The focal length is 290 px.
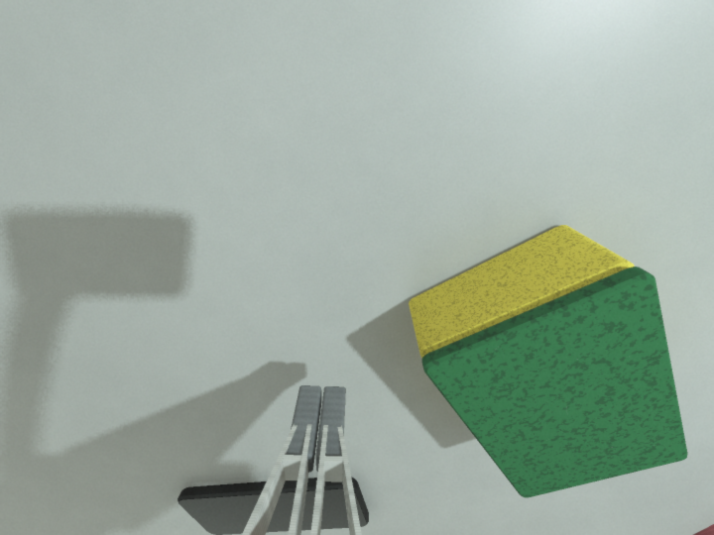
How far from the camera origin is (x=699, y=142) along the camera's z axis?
98mm

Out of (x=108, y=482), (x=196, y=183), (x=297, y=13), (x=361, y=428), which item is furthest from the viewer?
(x=108, y=482)

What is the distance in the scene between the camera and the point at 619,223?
113mm

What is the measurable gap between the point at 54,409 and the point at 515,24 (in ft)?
0.988

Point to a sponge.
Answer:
(555, 363)

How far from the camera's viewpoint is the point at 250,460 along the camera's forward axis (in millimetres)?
204

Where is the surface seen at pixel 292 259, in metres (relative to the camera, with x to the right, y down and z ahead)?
(-0.028, -0.004, 0.124)

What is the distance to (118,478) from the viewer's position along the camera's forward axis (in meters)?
0.220

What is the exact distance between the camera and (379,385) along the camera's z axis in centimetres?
16.3

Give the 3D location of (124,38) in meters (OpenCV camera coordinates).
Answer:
(-0.071, -0.070, 0.088)

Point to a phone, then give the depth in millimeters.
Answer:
[241, 498], 215 millimeters

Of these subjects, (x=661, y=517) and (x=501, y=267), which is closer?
(x=501, y=267)

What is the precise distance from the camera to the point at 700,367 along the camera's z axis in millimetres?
151

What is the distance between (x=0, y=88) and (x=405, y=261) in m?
0.152

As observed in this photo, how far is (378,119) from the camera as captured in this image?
0.097 m

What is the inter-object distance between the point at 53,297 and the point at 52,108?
3.51 inches

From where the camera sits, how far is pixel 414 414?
17.5 centimetres

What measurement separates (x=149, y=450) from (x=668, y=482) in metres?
0.373

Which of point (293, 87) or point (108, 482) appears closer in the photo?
point (293, 87)
